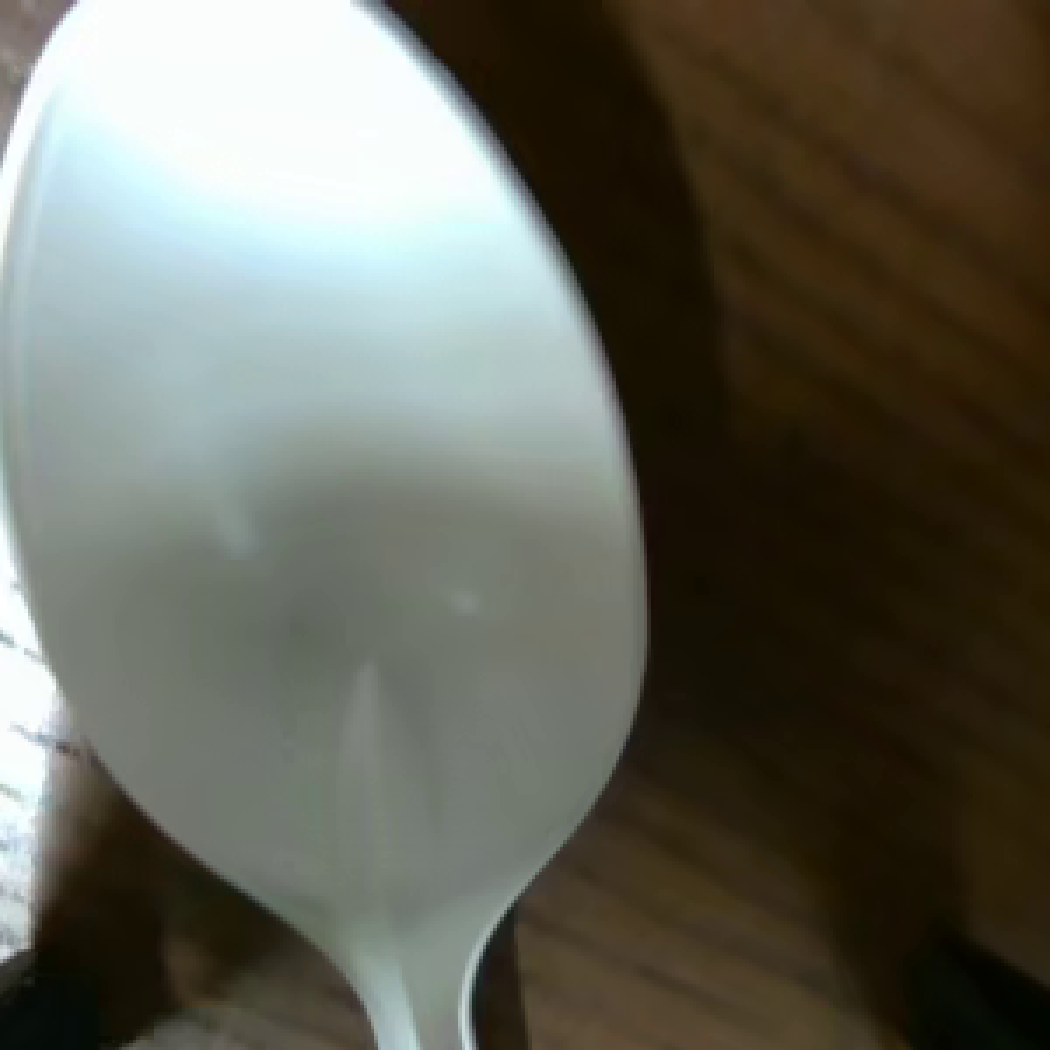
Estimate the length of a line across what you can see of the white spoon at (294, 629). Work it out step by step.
Real size ~ 3.9 cm
Edge pixels: (58, 677), (641, 560)
Size in pixels = sqrt((641 - 58)**2 + (677 - 560)**2) = 595 px
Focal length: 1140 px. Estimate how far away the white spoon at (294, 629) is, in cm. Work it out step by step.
Distance from the camera = focal length * real size / size in pixels = 1140 * 3.9 / 595 = 7.5 cm
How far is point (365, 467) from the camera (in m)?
0.071
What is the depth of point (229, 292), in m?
0.067
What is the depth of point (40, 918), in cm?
9.3
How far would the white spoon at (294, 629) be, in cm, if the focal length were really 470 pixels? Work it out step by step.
Distance from the camera = focal length * real size / size in pixels = 470 * 3.9 / 595 = 3.1 cm
